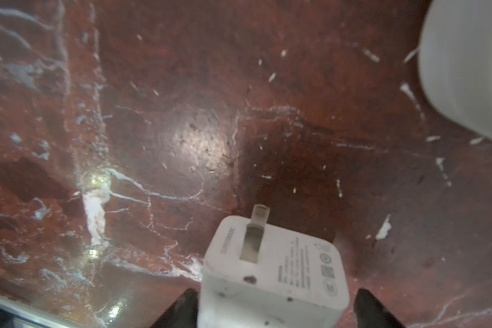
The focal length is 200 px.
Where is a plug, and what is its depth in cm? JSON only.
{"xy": [270, 281], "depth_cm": 7.2}
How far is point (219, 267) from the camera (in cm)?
7.0
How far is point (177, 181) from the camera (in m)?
0.090
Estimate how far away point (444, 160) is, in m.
0.075
